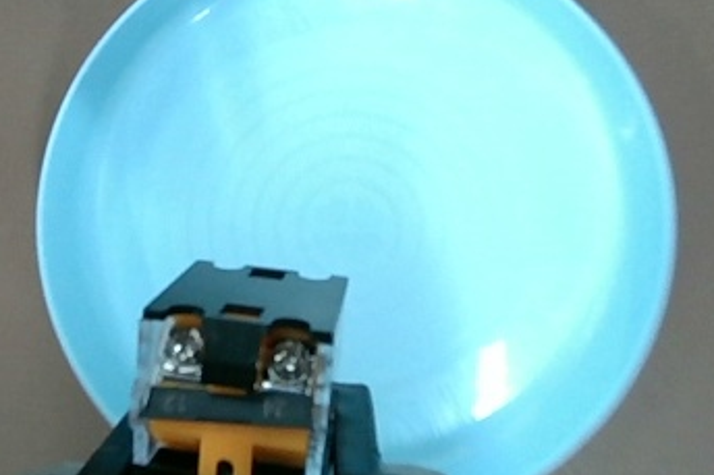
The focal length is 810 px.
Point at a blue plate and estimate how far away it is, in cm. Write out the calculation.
Location: (368, 100)
Edges: (57, 119), (669, 272)
Span in pixels = sqrt((669 - 57)**2 + (272 - 119)**2) = 631 px
Real span ~ 18.4 cm
Distance = focal length * real span / span in pixels = 810 * 18.4 / 631 = 23.6 cm
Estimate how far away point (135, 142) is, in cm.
24.8
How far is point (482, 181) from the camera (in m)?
0.248
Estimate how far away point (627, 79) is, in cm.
22.5
